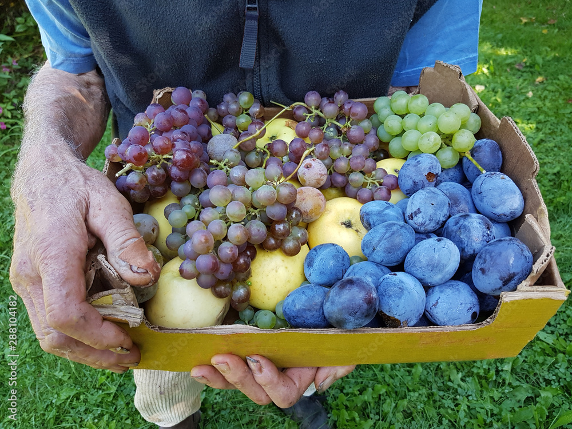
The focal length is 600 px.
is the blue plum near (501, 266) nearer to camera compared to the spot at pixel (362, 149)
yes
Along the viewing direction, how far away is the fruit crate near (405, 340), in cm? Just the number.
47.4
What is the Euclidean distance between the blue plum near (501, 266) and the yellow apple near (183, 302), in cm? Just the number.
26.4
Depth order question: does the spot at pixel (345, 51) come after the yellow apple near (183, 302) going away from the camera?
yes
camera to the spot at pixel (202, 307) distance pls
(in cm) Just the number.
52.0
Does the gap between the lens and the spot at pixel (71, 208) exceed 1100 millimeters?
no
